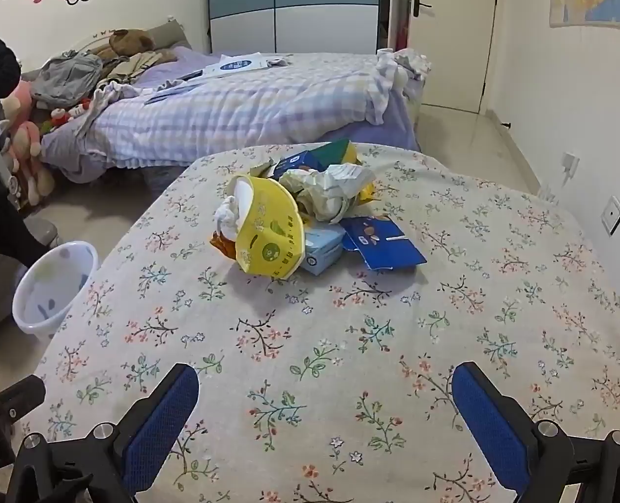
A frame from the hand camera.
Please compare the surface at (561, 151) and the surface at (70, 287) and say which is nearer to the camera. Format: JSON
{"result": "surface at (70, 287)"}
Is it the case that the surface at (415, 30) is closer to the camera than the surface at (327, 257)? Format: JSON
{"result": false}
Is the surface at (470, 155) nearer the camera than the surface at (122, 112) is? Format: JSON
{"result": false}
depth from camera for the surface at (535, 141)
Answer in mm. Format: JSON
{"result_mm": 1221}
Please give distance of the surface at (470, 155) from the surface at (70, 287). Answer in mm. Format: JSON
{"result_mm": 1774}
